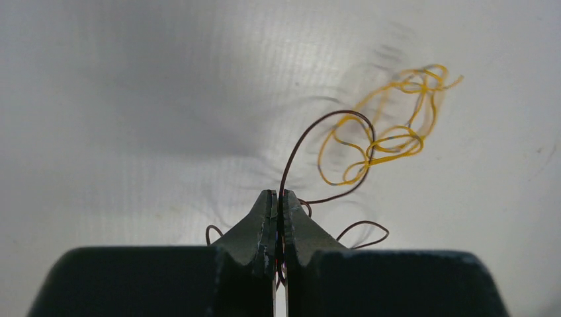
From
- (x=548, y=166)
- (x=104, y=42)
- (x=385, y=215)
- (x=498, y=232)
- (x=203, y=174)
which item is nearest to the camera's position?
(x=104, y=42)

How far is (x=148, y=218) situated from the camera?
0.183m

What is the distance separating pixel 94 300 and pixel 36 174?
174 mm

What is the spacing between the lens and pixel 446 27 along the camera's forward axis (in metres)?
0.168

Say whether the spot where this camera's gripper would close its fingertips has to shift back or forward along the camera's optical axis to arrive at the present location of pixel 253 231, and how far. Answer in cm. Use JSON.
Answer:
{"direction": "back", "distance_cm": 6.2}

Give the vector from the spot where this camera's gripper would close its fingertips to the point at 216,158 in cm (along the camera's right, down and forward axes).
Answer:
(-4.1, -2.0, 2.4)

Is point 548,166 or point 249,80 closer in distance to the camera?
point 249,80

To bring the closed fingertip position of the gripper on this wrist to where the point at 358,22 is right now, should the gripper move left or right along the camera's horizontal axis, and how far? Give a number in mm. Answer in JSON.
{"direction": "right", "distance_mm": 41}

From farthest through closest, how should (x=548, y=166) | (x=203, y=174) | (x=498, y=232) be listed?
(x=498, y=232) > (x=548, y=166) > (x=203, y=174)

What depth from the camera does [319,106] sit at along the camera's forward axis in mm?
172

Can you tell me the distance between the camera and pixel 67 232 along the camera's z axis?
17.5cm

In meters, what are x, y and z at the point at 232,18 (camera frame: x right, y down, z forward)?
(-0.026, -0.071, 0.141)

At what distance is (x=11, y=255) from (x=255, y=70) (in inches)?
7.48

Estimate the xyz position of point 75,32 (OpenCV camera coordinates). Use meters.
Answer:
(-0.097, -0.060, 0.129)

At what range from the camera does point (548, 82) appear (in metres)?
0.206

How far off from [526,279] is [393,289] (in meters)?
0.436

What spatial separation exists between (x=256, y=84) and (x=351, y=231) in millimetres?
141

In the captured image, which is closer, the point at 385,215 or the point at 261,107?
the point at 261,107

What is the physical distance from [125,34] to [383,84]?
0.144 m

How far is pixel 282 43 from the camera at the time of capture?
5.94 inches

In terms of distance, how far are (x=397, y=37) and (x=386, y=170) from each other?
91 mm

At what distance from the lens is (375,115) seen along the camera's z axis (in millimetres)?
184

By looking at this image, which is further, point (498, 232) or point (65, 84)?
point (498, 232)

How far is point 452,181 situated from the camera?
230 millimetres

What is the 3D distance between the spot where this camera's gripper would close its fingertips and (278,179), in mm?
42

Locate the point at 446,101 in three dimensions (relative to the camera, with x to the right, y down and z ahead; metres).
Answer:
(0.110, -0.041, 0.192)

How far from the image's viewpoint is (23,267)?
0.180 m
